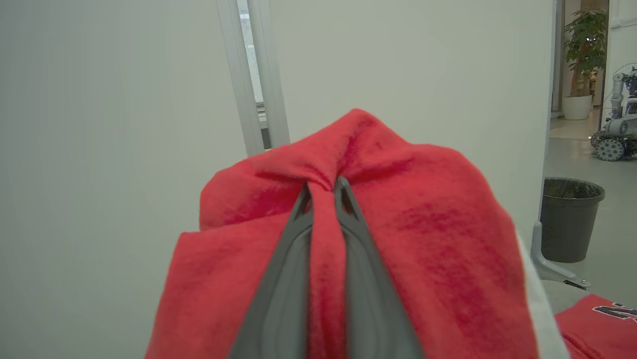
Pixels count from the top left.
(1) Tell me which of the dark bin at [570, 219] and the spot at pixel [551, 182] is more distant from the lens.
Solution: spot at pixel [551, 182]
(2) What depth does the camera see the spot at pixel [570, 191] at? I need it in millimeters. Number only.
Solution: 1198
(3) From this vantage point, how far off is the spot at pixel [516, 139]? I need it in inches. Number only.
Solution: 31.3
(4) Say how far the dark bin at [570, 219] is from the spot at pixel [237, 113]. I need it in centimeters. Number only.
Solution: 135.0
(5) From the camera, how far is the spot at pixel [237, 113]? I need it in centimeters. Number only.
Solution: 45.2
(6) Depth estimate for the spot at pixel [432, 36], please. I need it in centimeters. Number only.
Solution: 59.6
